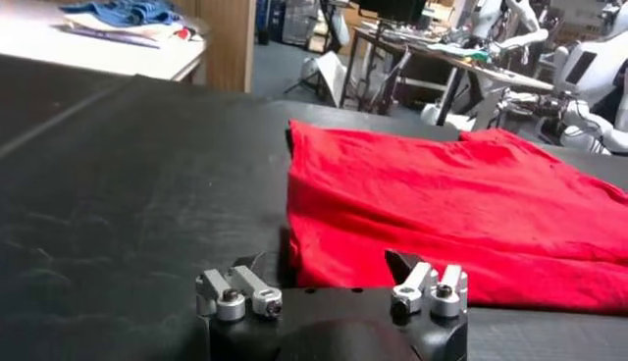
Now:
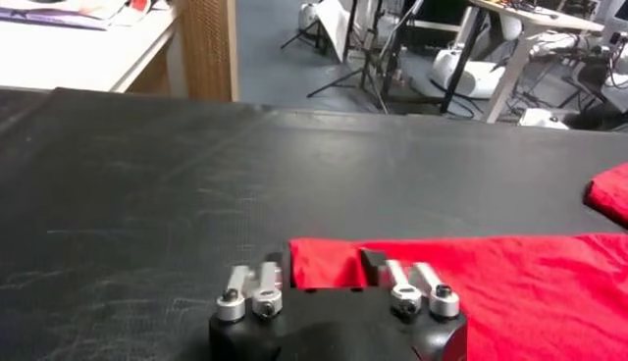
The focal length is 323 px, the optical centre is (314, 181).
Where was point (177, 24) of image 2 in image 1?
[204, 55]
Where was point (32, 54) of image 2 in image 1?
[112, 58]
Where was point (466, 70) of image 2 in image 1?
[448, 120]
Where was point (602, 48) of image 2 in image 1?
[552, 103]
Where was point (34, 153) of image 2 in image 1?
[130, 103]
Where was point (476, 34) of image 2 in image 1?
[455, 90]
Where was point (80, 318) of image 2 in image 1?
[172, 165]
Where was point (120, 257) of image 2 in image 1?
[188, 148]
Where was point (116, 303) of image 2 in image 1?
[189, 163]
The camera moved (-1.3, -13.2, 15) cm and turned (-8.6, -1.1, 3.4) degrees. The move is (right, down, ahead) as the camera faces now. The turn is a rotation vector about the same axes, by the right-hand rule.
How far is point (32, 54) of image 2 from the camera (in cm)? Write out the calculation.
In image 1: (112, 58)
Lens distortion: small
With the camera's turn undone = (112, 58) rotated by (8.6, 1.1, -3.4) degrees = (98, 14)
Shift in x = 98 − 32 = 66 px
Pixels from centre = 98 − 314 = -216 px
Depth = (focal length × move right − pixels from centre × move ahead) ÷ shift = (323 × (-1.3) − (-216) × 15) ÷ 66 = (-419.9 − (-3240)) ÷ 66 = 2820.1 ÷ 66 = 42.7 cm
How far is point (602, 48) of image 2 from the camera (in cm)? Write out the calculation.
In image 1: (552, 103)
Lens distortion: small
With the camera's turn undone = (552, 103) rotated by (8.6, 1.1, -3.4) degrees = (568, 32)
Shift in x = 568 − 602 = -34 px
Pixels from centre = 568 − 314 = 254 px
Depth = (focal length × move right − pixels from centre × move ahead) ÷ shift = (323 × (-1.3) − 254 × 15) ÷ (-34) = (-419.9 − 3810) ÷ (-34) = -4229.9 ÷ (-34) = 124.4 cm
